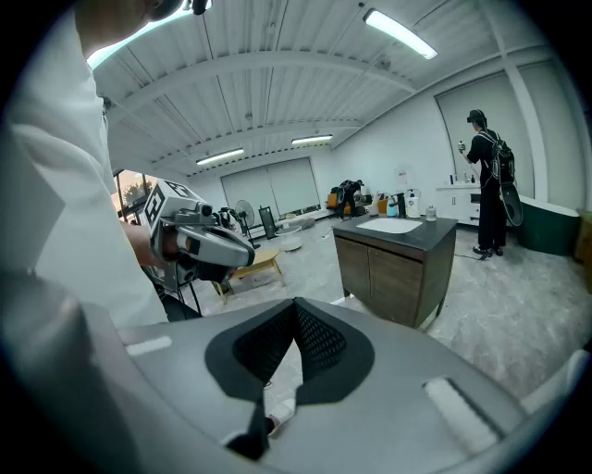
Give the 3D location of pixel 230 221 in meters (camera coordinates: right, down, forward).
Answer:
(-1.190, -0.218, 2.364)

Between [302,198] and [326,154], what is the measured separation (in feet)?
7.01

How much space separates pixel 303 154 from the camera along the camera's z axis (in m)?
5.04

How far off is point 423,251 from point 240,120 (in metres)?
3.40

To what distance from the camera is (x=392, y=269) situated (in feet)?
2.24

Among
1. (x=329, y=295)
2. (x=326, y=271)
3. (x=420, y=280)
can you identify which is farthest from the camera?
(x=326, y=271)

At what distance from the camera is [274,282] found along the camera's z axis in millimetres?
1997

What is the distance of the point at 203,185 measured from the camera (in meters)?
4.41

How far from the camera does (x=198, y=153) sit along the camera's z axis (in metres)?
2.63

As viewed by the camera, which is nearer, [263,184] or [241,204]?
[241,204]

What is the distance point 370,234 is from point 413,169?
10.571ft

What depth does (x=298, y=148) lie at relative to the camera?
494.5cm

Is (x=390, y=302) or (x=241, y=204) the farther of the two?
(x=241, y=204)

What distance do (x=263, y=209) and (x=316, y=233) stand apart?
6.390 feet

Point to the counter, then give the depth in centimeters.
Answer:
[400,232], 69.0 centimeters

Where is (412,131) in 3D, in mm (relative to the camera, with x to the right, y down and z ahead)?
(2579, -2289, 2175)

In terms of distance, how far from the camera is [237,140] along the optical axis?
106.34 inches

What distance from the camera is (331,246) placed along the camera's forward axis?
2713 mm
